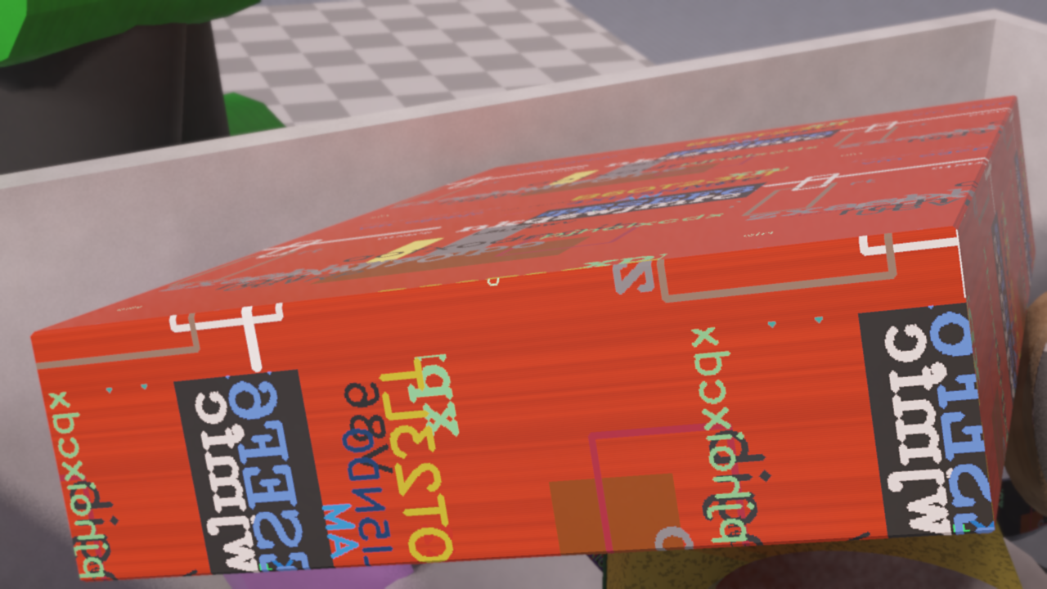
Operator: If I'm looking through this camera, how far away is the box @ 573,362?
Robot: approx. 322 millimeters
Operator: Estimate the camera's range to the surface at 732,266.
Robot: approx. 308 millimeters
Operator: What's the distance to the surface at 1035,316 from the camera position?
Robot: approx. 490 millimeters
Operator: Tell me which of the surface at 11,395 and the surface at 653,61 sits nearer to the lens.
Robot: the surface at 11,395
